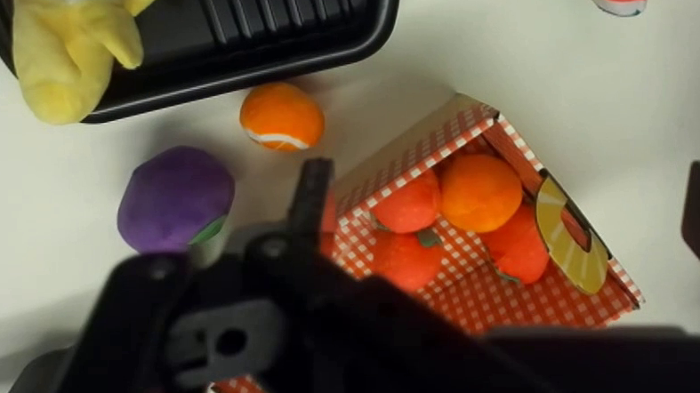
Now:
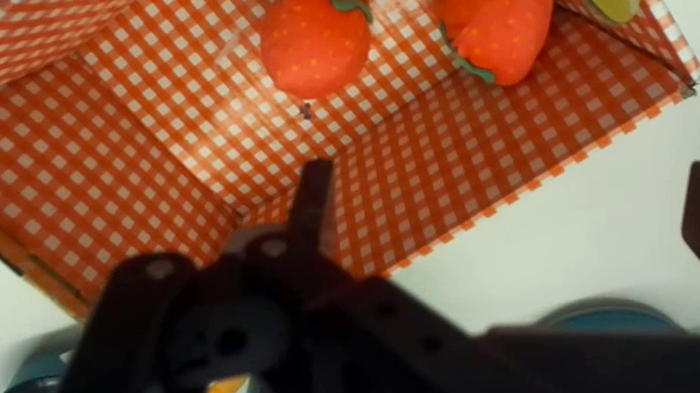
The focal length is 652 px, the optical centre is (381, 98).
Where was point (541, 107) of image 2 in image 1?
[549, 303]
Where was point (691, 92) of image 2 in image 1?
[637, 306]
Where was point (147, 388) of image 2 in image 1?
on the gripper
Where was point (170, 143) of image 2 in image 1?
hidden
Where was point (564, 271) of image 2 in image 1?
hidden
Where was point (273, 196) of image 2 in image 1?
hidden
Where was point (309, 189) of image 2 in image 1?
on the gripper
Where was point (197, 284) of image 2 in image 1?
on the gripper
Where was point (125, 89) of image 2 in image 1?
hidden
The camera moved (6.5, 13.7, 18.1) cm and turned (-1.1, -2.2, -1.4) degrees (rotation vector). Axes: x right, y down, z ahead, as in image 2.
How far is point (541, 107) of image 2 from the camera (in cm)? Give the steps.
Match in image 1: (549, 303)
Lens distortion: small
With the camera's turn undone = (549, 303) rotated by (1.1, 2.2, 1.4) degrees = (570, 296)
Shift in y = 296 - 107 = 189 px
Pixels from centre = 296 - 98 = 198 px
Depth = (focal length · move down - pixels from centre · move ahead) / shift = (652 · 13.7 - 198 · 18.1) / 189 = (8932.4 - 3583.8) / 189 = 5348.6 / 189 = 28.3 cm
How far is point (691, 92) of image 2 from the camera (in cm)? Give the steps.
Match in image 1: (637, 306)
Lens distortion: small
With the camera's turn undone = (637, 306) rotated by (1.1, 2.2, 1.4) degrees = (660, 302)
Shift in y = 302 - 92 = 210 px
Pixels from centre = 302 - 98 = 204 px
Depth = (focal length · move down - pixels from centre · move ahead) / shift = (652 · 13.7 - 204 · 18.1) / 210 = (8932.4 - 3692.4) / 210 = 5240 / 210 = 25.0 cm
